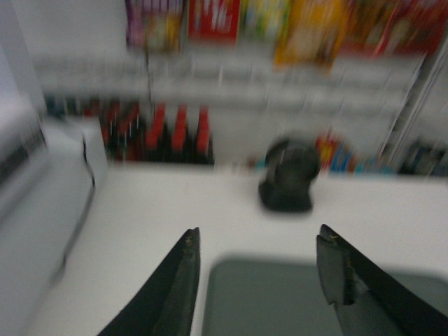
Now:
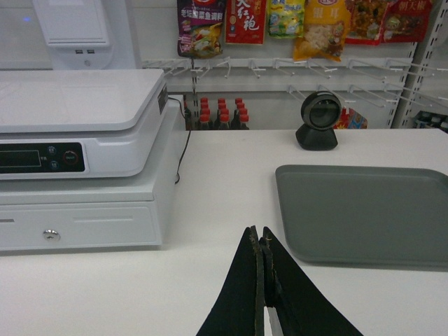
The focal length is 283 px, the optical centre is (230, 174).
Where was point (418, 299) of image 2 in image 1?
out of view
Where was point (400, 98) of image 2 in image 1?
[399, 117]
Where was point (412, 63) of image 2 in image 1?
[416, 80]
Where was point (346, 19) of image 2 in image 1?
[342, 24]
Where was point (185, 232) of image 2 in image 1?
out of view
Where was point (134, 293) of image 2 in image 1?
out of view
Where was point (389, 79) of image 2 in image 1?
[387, 98]
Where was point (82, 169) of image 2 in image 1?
out of view
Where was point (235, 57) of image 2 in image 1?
[201, 57]
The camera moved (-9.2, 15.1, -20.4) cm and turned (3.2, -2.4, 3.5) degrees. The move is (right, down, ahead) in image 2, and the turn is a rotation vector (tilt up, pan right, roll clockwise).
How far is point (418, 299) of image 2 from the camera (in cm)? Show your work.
Match in image 1: out of view, so can't triangulate
Estimated depth ≈ 34.8 cm
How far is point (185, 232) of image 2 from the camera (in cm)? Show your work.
Match in image 1: out of view, so can't triangulate
Estimated depth ≈ 44.2 cm
